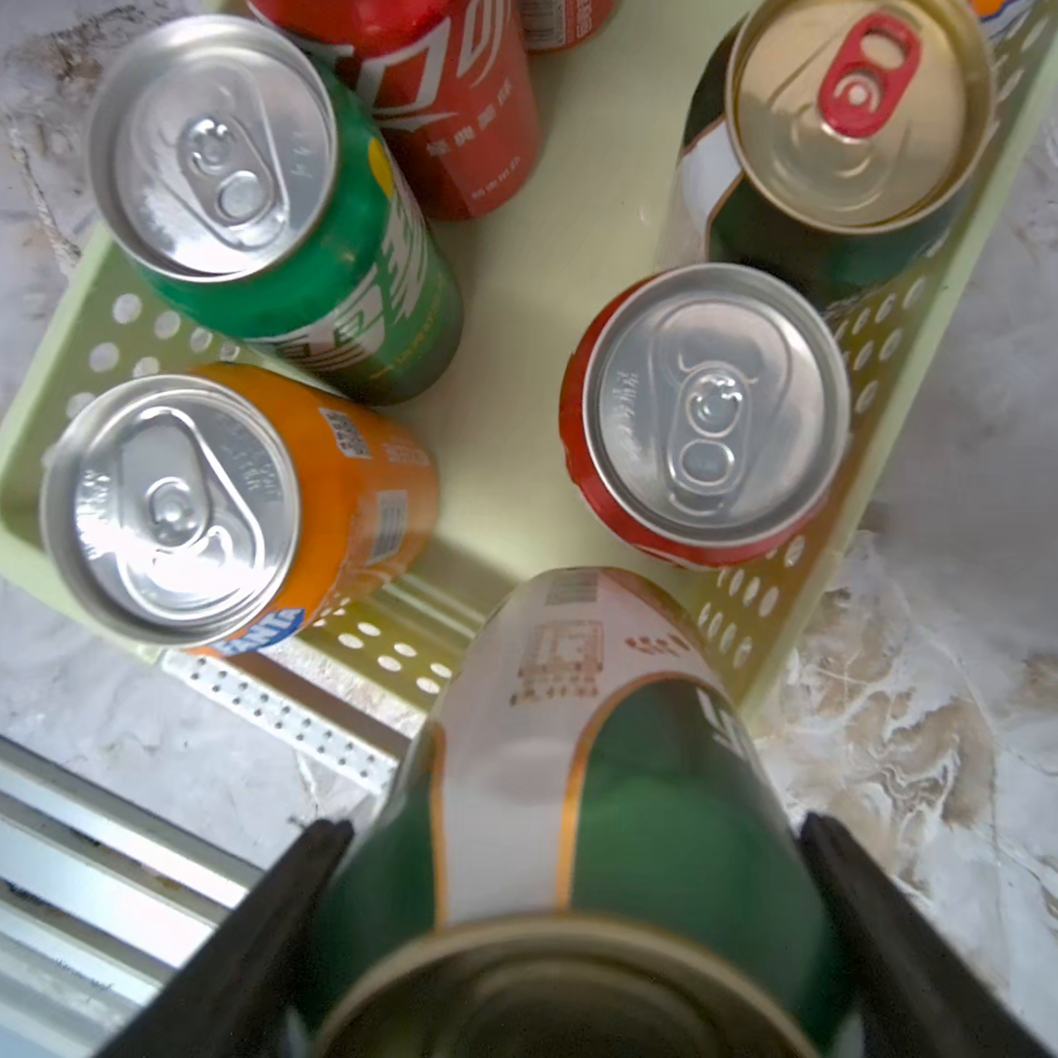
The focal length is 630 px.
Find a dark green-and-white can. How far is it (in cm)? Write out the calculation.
Pixel: (843, 101)
Edge pixels: (697, 87), (978, 164)
Apparent size = √((978 - 697)² + (164 - 87)²) = 291 px
Physical size ≈ 6.0 cm
Depth = focal length × physical size / apparent size = 630 × 6.0 / 291 = 13.0 cm
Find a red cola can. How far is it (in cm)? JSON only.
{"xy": [399, 7], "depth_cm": 14.2}
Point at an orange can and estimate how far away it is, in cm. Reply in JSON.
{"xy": [238, 502], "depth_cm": 13.3}
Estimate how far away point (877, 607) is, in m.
0.24
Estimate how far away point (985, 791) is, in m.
0.24
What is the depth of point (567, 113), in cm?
24.5
